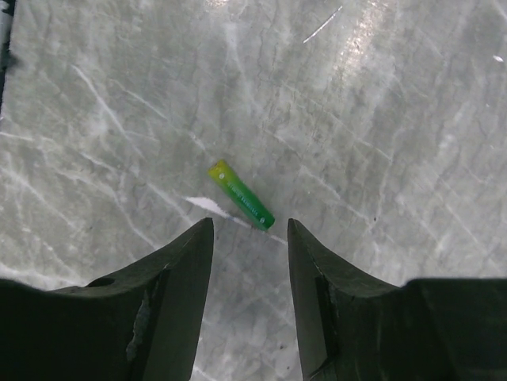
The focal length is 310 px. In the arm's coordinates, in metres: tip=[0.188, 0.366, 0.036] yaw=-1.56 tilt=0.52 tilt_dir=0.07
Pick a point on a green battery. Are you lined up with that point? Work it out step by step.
Green battery: at (220, 172)
Spot straight below the gripper: (250, 215)
Gap right in the image ~ -0.015 m
Gap up in the image ~ 0.022 m
Image right, in the arm's axes = (cos(yaw), sin(yaw)) = (cos(-1.56), sin(-1.56)) = (0.011, -1.000)
Image up, in the arm's axes = (-sin(yaw), cos(yaw)) = (1.000, 0.011)
Move = gap right * image right + gap up * image up = -0.015 * (0.011, -1.000) + 0.022 * (1.000, 0.011) = (0.022, 0.015) m
New position = tip + move = (0.188, 0.366) + (0.022, 0.015) = (0.210, 0.381) m
Distance to move = sqrt(0.022**2 + 0.015**2) = 0.027 m
Lined up (within 0.02 m)? 0.027 >= 0.02, so no
